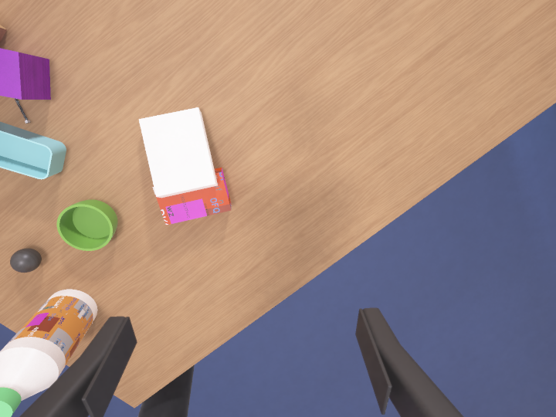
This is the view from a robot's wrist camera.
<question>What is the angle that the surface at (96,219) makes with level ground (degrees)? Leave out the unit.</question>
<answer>0</answer>
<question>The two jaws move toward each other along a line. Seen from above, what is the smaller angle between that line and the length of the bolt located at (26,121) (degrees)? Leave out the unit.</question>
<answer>78</answer>
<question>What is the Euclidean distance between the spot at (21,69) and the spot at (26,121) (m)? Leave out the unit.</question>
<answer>0.074</answer>
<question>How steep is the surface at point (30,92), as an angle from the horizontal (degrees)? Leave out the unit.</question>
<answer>90</answer>
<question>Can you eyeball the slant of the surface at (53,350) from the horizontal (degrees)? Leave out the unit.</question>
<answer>90</answer>
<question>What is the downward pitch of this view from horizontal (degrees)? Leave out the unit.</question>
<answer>68</answer>
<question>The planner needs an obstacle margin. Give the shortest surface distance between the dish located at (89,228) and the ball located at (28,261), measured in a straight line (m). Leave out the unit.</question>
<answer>0.049</answer>
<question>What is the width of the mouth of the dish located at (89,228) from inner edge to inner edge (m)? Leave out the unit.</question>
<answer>0.056</answer>
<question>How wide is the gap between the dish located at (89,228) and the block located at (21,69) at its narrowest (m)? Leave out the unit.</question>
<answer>0.117</answer>
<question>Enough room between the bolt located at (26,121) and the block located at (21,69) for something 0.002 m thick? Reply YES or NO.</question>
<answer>YES.</answer>
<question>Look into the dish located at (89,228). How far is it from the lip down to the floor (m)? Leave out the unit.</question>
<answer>0.025</answer>
